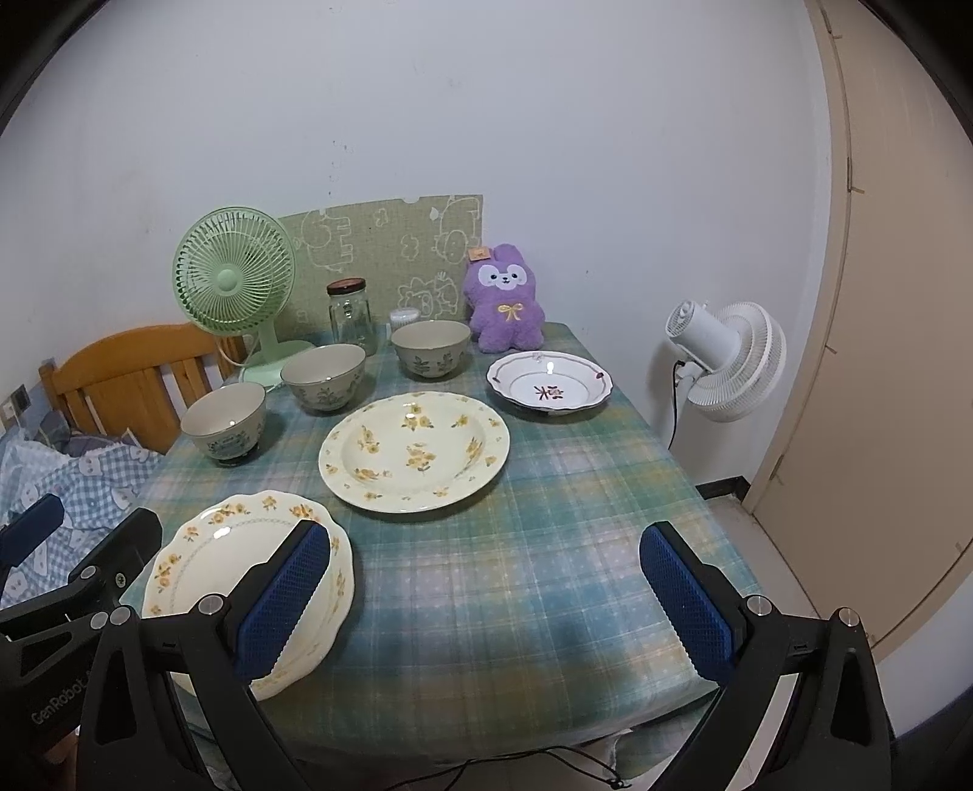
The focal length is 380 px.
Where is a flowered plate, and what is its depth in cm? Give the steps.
Position in the image: (413, 451)
Opposite edges: (318, 463), (509, 442)
Size in the image = √((509 − 318)² + (463 − 442)²) = 192 px
Physical size ≈ 20.2 cm
Depth = focal length × physical size ÷ size in the image = 380 × 20.2 ÷ 192 = 40.0 cm
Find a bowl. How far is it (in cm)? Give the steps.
Position in the image: (430, 350)
Opposite edges: (395, 349), (464, 349)
Size in the image = 464 − 395 = 69 px
Physical size ≈ 10.0 cm
Depth = focal length × physical size ÷ size in the image = 380 × 10.0 ÷ 69 = 55.1 cm
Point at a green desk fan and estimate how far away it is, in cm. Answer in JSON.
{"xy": [235, 259], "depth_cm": 43.0}
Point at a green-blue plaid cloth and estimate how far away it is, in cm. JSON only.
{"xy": [505, 622], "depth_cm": 25.6}
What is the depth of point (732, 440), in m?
1.12
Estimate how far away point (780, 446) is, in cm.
101.9
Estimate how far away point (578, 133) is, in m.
0.58
